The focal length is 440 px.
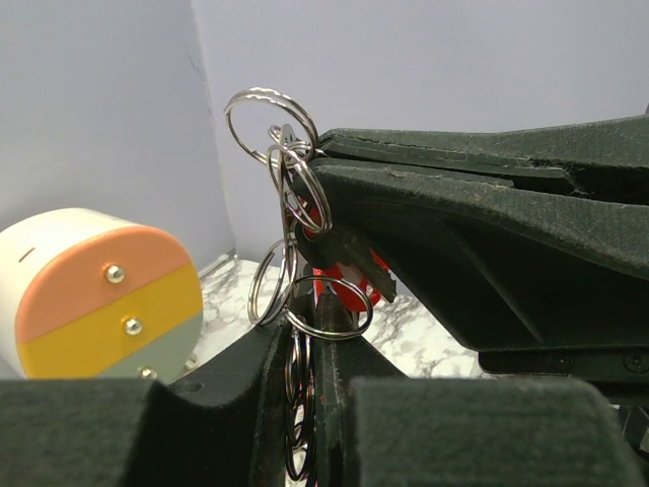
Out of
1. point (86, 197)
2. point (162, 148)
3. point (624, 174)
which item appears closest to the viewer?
point (624, 174)

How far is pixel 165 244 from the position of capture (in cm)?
56.3

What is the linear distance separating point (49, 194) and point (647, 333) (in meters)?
0.722

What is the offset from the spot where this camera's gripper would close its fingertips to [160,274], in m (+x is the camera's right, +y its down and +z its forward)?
(-0.204, 0.019, 0.415)

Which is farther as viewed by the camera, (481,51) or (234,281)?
(234,281)

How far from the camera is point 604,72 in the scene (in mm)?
570

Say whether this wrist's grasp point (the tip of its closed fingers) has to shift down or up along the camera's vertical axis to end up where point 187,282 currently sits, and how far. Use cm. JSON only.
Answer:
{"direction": "down", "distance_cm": 3.3}

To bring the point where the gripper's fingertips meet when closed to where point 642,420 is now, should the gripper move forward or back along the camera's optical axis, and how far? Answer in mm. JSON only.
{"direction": "forward", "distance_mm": 228}

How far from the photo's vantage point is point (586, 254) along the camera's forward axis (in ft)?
0.287

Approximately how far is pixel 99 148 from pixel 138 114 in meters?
0.096

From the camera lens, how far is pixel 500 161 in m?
0.099

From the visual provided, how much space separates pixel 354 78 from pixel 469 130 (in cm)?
20.7

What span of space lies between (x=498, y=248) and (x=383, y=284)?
3.6cm

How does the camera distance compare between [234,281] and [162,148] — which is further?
[234,281]

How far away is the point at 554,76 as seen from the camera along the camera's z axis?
0.599 m

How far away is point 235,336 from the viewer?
0.734 metres

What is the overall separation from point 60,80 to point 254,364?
0.697m

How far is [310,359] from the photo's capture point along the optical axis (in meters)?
0.095

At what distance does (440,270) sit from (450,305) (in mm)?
16

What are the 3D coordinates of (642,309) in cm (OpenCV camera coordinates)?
(7.2, 1.5, 9.8)

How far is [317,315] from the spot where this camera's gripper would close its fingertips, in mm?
31

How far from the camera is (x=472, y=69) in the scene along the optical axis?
0.644 metres

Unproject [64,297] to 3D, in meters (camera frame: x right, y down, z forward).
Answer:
(-0.284, 0.059, 0.477)

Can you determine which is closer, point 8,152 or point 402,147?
point 402,147

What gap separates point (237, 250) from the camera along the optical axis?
1.039m

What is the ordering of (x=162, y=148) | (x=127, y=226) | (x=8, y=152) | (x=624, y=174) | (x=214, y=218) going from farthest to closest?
(x=214, y=218)
(x=162, y=148)
(x=8, y=152)
(x=127, y=226)
(x=624, y=174)

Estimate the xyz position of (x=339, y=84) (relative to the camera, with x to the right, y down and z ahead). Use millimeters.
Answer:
(25, -270, 751)
